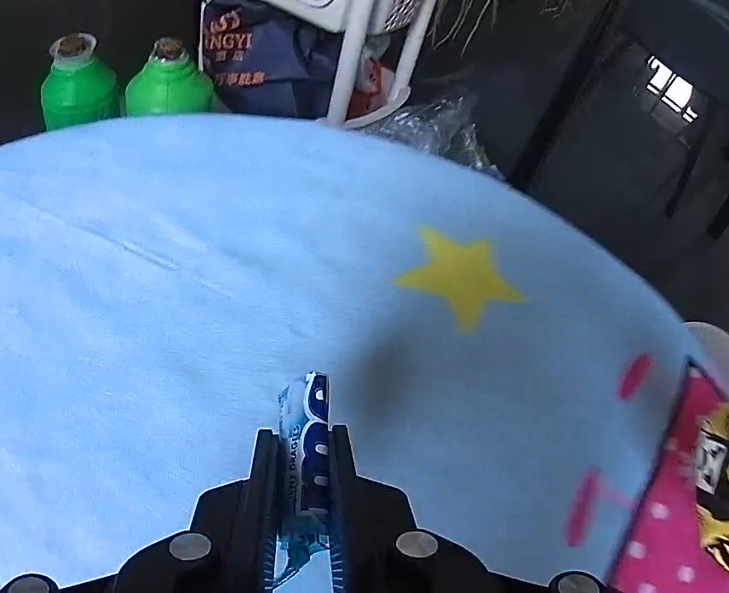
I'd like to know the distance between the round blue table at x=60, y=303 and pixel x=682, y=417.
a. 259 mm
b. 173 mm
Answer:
a
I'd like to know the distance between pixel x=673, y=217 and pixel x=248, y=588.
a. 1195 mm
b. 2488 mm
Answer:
a
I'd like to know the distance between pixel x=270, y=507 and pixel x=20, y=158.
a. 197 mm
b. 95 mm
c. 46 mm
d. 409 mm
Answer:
a
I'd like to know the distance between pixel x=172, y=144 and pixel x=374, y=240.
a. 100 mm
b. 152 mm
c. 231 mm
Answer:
a
